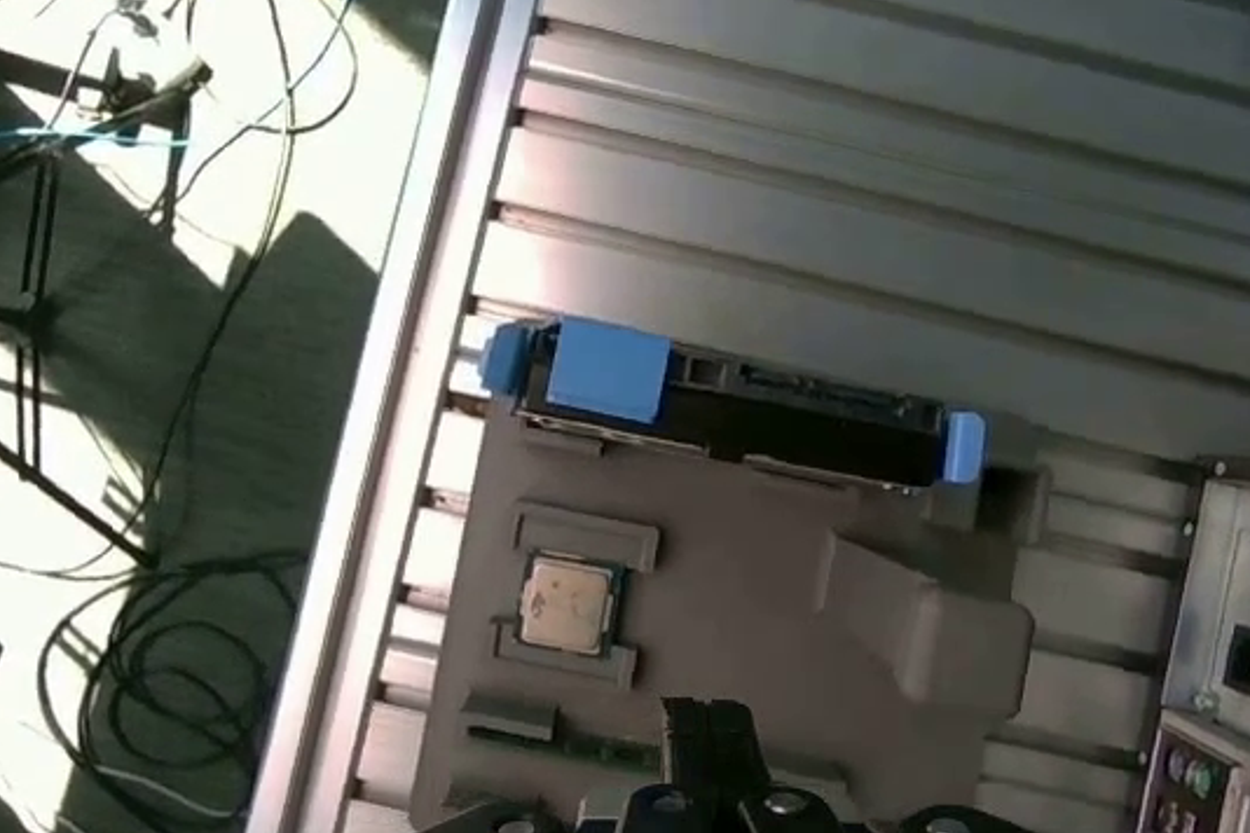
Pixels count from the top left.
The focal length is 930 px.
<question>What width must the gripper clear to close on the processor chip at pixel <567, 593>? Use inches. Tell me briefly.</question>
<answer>The width across the processor chip at pixel <567, 593> works out to 1.3 inches.</answer>
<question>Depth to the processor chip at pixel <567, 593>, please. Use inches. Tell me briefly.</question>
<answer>The distance from the camera to the processor chip at pixel <567, 593> is 13.9 inches.</answer>
